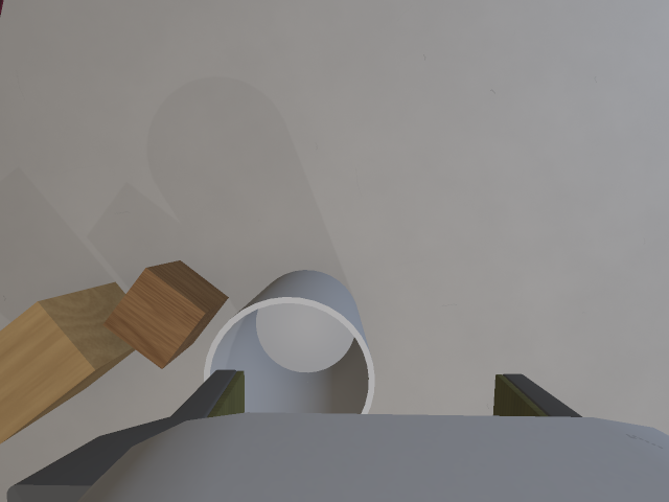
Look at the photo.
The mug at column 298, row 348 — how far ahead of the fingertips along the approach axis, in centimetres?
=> 16.5
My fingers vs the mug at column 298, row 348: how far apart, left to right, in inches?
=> left by 1.5
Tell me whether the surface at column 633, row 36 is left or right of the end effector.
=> right
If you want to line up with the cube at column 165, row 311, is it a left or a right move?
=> left
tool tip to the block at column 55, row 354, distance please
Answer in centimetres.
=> 20.1
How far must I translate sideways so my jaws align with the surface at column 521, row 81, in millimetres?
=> right by 130
